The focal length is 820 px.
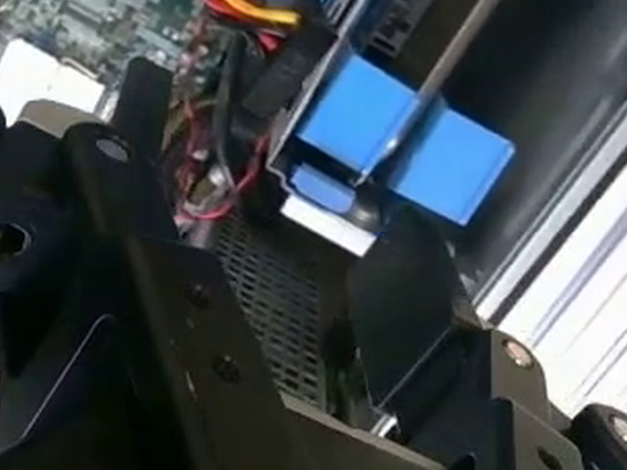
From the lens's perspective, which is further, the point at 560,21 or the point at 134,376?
the point at 560,21

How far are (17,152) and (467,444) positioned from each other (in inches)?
2.75

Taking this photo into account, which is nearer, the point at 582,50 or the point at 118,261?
the point at 118,261

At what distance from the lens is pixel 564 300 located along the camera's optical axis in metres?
0.417

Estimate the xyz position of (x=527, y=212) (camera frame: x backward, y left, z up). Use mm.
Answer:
(-222, -57, 6)

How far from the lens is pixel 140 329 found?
0.263 ft

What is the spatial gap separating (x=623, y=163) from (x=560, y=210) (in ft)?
0.062

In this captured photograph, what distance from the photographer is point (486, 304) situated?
0.220 m

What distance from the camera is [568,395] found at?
44.0 cm

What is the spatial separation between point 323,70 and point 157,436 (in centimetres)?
15.0

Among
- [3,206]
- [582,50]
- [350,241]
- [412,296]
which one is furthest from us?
[582,50]

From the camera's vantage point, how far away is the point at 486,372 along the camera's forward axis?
11.6 cm

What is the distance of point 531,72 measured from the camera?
26.2 cm

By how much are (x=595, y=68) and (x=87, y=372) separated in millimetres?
190

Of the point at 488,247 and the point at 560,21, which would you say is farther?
the point at 560,21

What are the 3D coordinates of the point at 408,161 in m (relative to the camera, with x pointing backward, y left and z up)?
(-0.220, -0.025, 0.020)

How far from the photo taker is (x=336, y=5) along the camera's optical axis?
0.831 feet

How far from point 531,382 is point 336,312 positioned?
0.565ft

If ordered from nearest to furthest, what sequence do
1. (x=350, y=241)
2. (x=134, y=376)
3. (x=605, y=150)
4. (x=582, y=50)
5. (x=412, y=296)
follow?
(x=134, y=376) < (x=412, y=296) < (x=605, y=150) < (x=350, y=241) < (x=582, y=50)

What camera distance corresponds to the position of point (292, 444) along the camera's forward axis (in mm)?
75

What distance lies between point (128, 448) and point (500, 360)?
0.202ft

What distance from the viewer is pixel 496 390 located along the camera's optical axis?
0.362 ft

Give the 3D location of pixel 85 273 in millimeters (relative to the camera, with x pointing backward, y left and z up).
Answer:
(-94, 27, -5)
